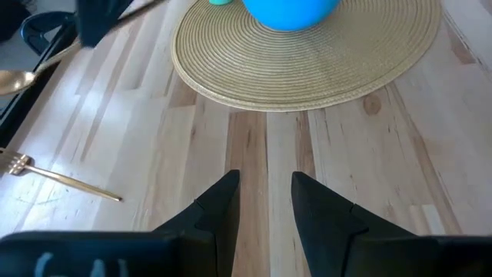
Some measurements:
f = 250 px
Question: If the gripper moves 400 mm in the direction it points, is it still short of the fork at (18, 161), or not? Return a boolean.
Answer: False

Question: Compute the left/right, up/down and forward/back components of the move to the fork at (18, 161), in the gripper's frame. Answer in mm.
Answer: Left: 311 mm, down: 78 mm, forward: 196 mm.

